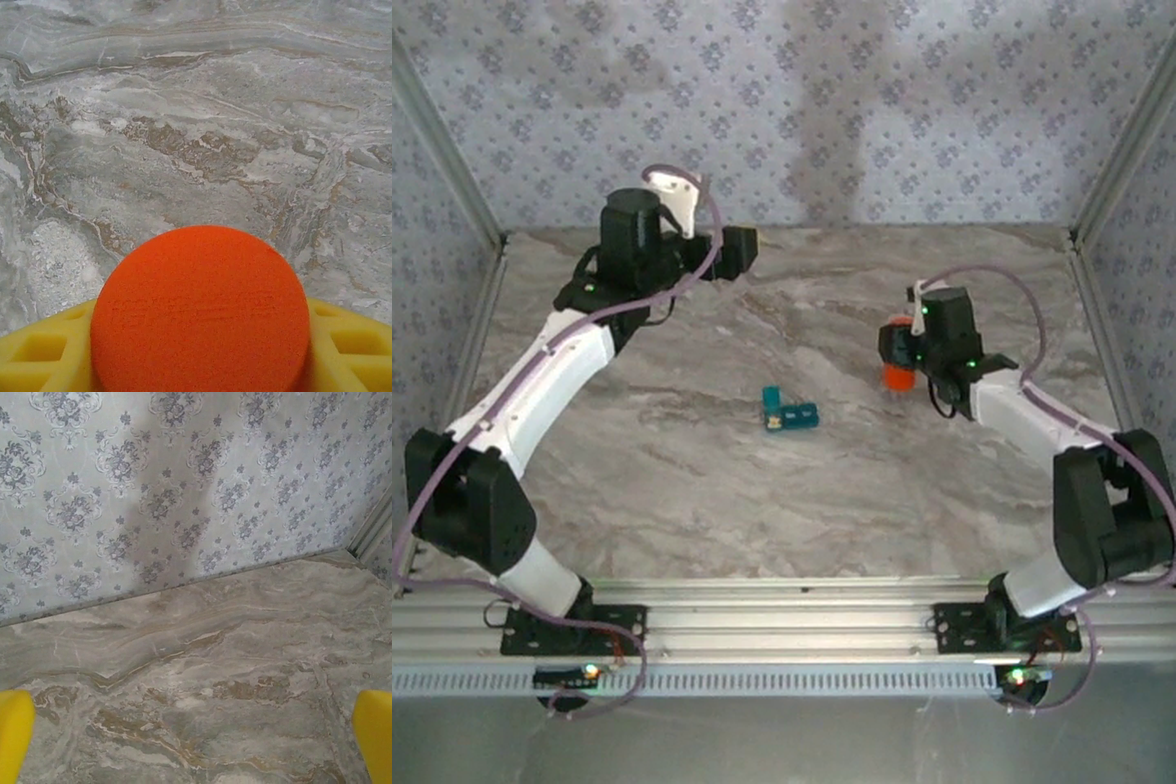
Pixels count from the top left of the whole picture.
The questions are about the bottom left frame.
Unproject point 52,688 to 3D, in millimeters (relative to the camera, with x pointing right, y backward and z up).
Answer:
(-181, -397, -127)

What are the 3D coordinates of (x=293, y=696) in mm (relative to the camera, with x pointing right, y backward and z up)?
(140, -462, -156)

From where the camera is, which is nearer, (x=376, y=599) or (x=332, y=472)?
(x=332, y=472)

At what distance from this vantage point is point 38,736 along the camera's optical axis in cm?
35.7

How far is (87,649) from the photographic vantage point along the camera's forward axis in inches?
17.54

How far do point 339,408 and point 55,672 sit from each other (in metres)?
0.54

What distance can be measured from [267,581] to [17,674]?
0.45 meters

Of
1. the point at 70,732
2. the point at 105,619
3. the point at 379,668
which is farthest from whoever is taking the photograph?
the point at 379,668

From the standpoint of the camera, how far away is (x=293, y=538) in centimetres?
65.5

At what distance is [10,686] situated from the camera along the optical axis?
1.271 feet

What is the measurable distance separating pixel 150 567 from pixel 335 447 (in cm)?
35.8

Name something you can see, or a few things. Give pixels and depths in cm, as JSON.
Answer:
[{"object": "back wall", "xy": [128, 499], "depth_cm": 40.9}]

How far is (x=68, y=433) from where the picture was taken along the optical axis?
0.32 meters

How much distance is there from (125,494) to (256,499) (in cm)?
22.4

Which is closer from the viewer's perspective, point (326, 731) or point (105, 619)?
point (326, 731)

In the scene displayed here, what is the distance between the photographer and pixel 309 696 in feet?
1.53

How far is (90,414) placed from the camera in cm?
31.9

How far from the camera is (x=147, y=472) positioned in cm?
39.5
